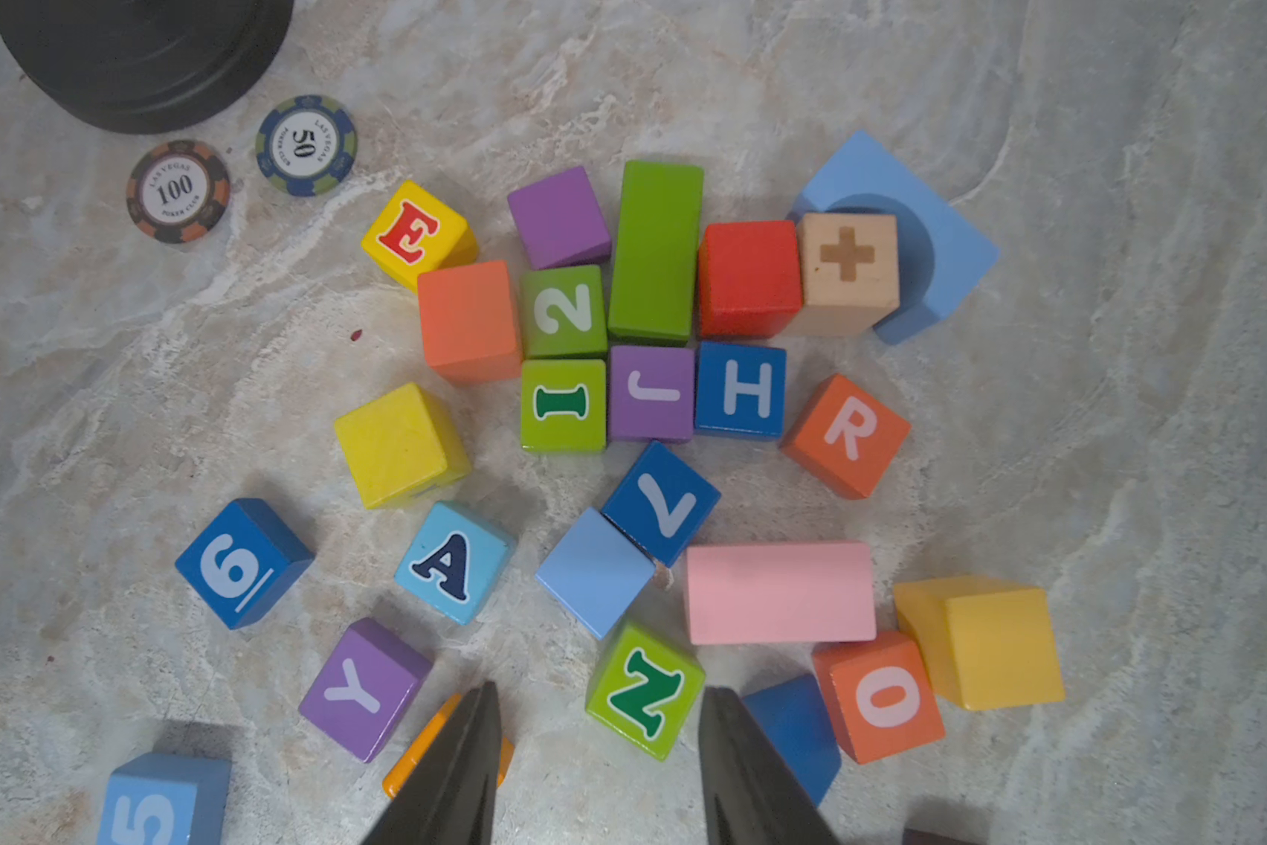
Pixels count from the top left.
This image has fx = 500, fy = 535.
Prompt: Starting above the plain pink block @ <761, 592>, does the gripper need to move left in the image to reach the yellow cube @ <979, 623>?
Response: No

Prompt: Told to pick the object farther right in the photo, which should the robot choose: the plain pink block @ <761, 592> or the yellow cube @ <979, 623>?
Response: The yellow cube

